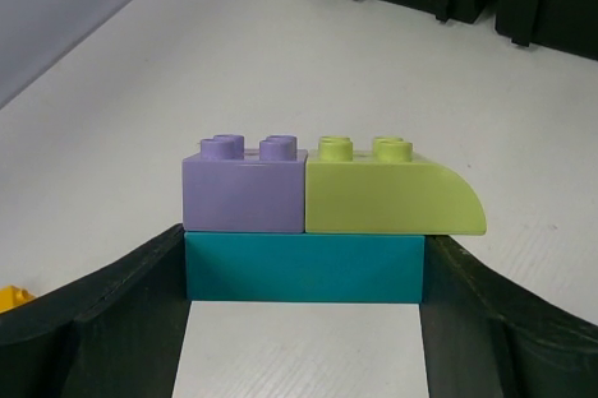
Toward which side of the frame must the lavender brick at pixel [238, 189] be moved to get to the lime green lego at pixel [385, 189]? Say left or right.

right

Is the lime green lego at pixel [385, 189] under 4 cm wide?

Yes.

